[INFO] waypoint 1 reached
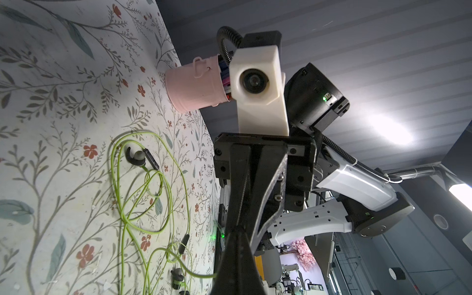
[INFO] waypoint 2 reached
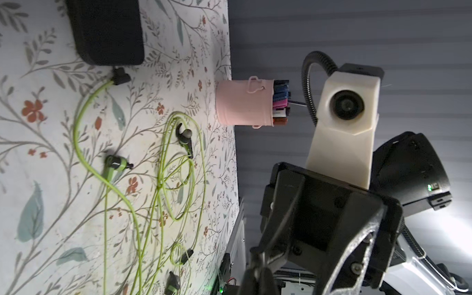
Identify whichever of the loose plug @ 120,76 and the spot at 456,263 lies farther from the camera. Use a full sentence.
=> Comparing the spot at 456,263 and the loose plug @ 120,76, the more distant object is the spot at 456,263.
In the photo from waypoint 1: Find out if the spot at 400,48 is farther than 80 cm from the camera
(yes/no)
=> No.
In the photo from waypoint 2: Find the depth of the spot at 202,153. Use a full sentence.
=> The range from the camera to the spot at 202,153 is 41.2 cm.
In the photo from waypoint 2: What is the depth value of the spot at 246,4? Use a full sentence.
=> Seen from the camera, the spot at 246,4 lies at a depth of 58.4 cm.
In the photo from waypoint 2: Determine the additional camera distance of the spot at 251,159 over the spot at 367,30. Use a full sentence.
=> Depth-wise, the spot at 251,159 exceeds the spot at 367,30 by 18.1 cm.
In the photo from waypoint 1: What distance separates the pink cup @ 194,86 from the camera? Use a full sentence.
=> The z-distance from the camera to the pink cup @ 194,86 is 32.9 cm.
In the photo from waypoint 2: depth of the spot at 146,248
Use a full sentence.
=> The spot at 146,248 is at a depth of 26.3 cm.
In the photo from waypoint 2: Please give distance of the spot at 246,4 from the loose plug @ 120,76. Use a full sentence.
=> From the spot at 246,4 to the loose plug @ 120,76 it is 48.2 cm.
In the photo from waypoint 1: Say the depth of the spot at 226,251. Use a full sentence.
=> The depth at the spot at 226,251 is 7.9 cm.
